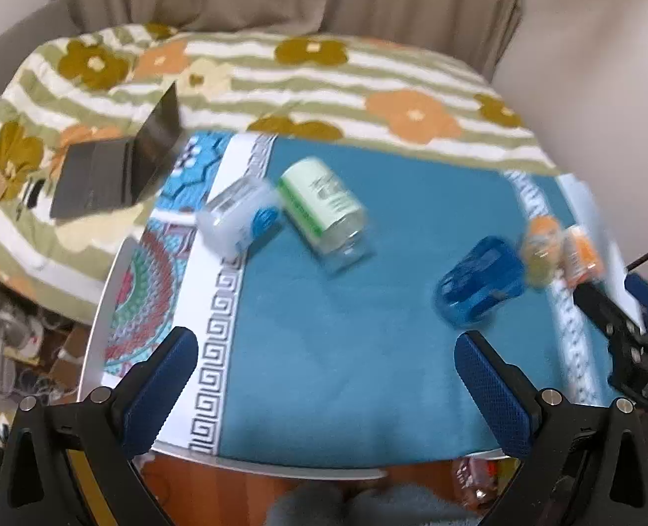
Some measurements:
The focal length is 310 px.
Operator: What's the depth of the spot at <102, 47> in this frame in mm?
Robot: Maybe 735 mm.
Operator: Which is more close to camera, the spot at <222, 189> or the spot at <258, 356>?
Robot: Looks like the spot at <258, 356>.
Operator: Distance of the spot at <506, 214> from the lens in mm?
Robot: It's roughly 394 mm from the lens.
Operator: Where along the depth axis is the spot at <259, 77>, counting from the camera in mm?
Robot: Somewhere near 809 mm.
